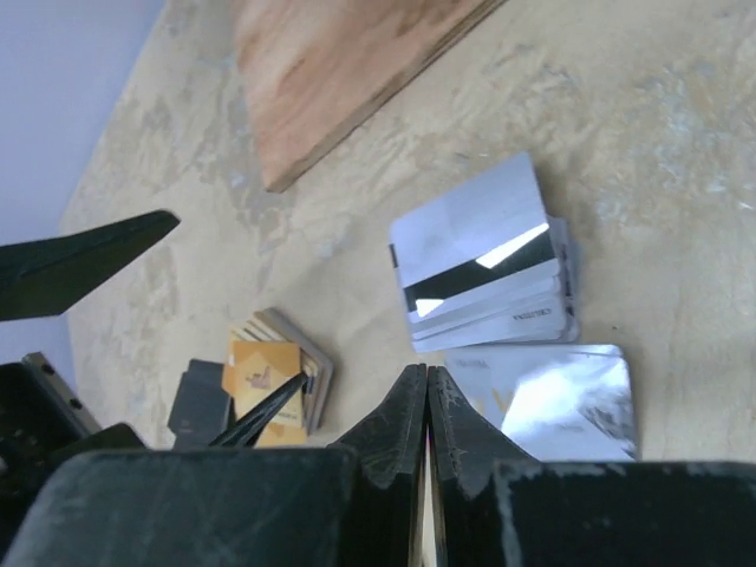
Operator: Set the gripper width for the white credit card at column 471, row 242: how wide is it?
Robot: Maybe 5.2 cm.
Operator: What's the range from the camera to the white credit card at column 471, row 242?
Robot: Somewhere near 22.8 cm.
